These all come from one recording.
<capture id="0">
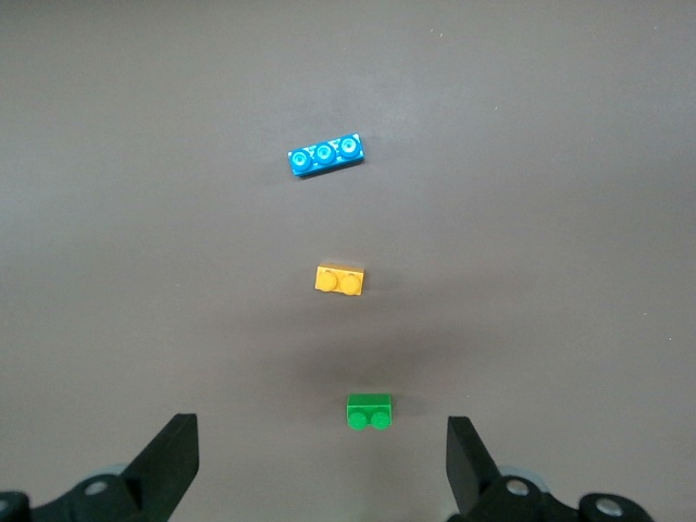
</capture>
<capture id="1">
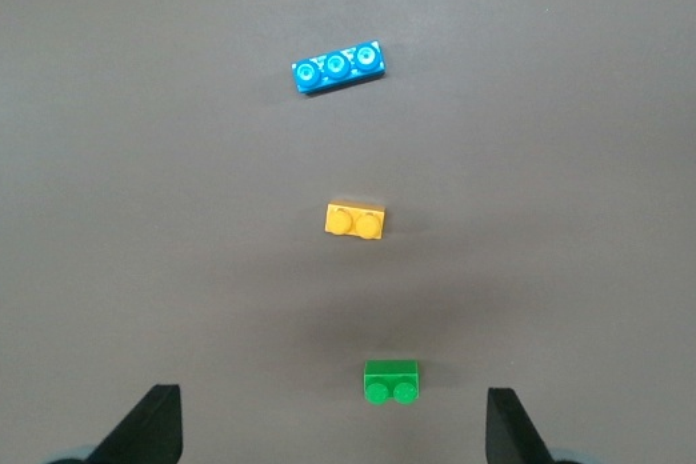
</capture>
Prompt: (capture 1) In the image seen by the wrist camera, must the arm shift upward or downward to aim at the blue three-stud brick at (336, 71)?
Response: up

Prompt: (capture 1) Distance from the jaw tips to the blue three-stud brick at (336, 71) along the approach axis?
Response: approx. 0.39 metres

